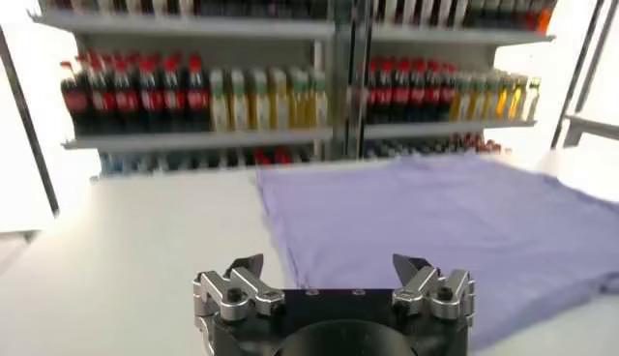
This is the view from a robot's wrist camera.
> Which is the more distant of pixel 459,202 and pixel 263,140?
pixel 263,140
> In the actual world, pixel 80,133 is how far from pixel 138,116, in centimeters? Digits only.
18.5
> Find the distance between pixel 107,131 and pixel 459,202. Use centimeters. Digits only.
104.3
> I need to know: is pixel 138,116 over 200 centimetres from the camera? (yes/no)
No
> Give the depth of pixel 80,133 relative to the camera. Use centimeters. Digits only.
100.6
> Compare the depth of pixel 591,251 and pixel 107,131; which is closer to the camera?
pixel 591,251
> Tell me the distance from the viewpoint to pixel 603,30. Use centimeters. Digits only.
206.3
